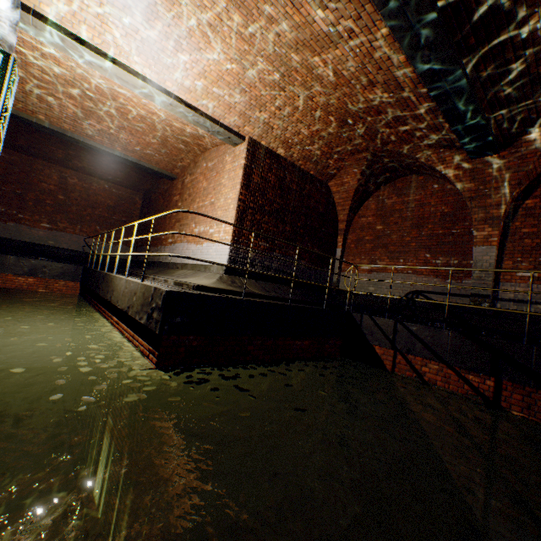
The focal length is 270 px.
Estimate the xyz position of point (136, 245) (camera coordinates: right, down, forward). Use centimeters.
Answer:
(-723, -135, 1459)

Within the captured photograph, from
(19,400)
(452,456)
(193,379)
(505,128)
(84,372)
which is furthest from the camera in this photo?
(19,400)

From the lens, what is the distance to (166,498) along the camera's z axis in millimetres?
4285

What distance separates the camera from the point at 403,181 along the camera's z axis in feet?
30.3

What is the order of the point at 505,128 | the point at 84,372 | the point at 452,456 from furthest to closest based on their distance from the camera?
the point at 84,372 > the point at 505,128 > the point at 452,456

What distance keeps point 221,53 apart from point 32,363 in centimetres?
1288

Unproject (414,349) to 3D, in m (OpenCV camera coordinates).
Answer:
(3.19, 1.75, 5.99)

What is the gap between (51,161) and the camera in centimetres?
1246

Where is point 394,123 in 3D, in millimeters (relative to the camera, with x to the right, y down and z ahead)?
(3004, -3558, 6562)

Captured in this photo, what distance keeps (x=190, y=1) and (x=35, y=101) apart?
6.53m

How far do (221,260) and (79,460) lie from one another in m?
5.65

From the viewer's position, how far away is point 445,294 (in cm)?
775

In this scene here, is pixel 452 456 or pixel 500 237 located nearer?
pixel 452 456

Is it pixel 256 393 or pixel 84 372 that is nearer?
pixel 256 393

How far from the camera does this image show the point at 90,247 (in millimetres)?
13742

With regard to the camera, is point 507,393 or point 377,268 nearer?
point 507,393

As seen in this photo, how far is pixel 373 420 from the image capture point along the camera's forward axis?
6.47 metres

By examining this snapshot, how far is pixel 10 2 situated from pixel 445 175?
31.5 feet

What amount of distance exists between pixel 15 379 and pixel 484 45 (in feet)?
52.9

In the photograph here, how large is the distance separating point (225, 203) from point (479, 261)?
7.11m

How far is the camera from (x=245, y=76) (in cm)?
589

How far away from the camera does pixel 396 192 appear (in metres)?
9.35

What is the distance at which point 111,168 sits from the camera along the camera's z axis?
1284 centimetres
